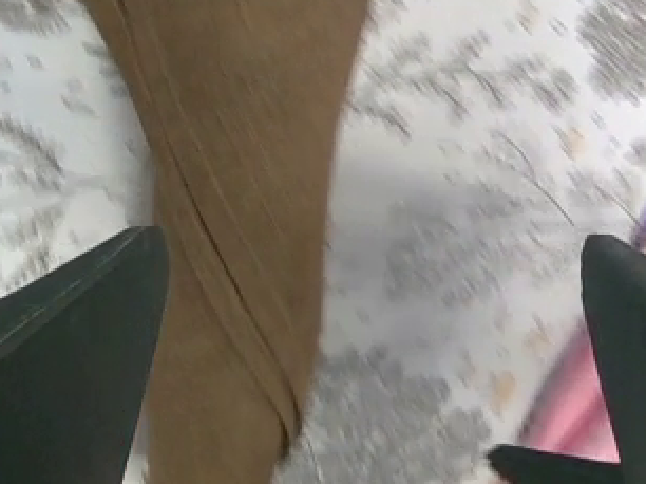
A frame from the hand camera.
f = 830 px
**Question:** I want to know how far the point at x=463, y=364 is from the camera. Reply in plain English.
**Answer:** In camera coordinates, the point at x=463, y=364 has a depth of 36.4cm.

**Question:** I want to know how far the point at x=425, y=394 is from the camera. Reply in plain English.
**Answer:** In camera coordinates, the point at x=425, y=394 has a depth of 35.9cm.

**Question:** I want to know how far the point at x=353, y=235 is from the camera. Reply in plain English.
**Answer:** In camera coordinates, the point at x=353, y=235 has a depth of 30.3cm.

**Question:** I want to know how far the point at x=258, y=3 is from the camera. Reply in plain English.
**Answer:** In camera coordinates, the point at x=258, y=3 has a depth of 21.5cm.

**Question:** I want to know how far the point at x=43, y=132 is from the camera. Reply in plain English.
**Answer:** In camera coordinates, the point at x=43, y=132 has a depth of 23.4cm.

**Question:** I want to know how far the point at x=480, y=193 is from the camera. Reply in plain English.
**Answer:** In camera coordinates, the point at x=480, y=193 has a depth of 32.4cm.

